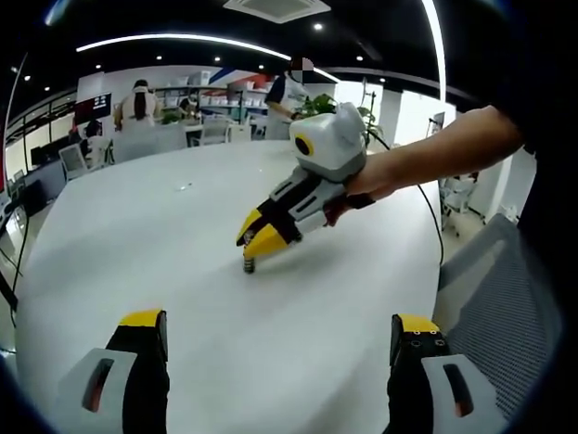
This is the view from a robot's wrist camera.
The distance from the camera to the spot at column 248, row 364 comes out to 13.4 cm.
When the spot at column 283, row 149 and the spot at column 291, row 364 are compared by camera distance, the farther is the spot at column 283, row 149.
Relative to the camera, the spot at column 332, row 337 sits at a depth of 16.9 cm.
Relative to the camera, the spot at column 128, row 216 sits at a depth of 30.7 cm.
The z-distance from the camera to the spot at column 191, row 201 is 39.4 cm.
